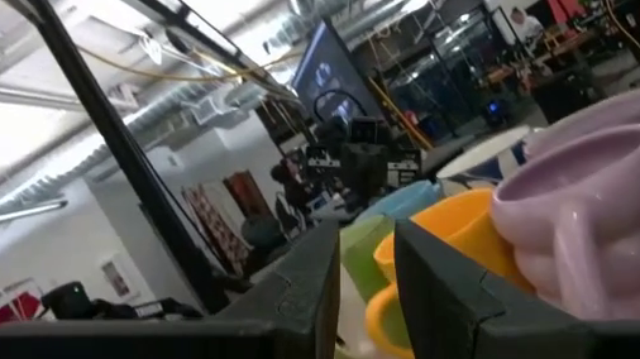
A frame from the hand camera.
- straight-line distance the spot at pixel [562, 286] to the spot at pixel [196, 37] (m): 3.2
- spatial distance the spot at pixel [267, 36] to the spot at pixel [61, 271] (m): 3.7
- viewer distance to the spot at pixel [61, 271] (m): 5.0
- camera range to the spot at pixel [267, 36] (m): 4.8
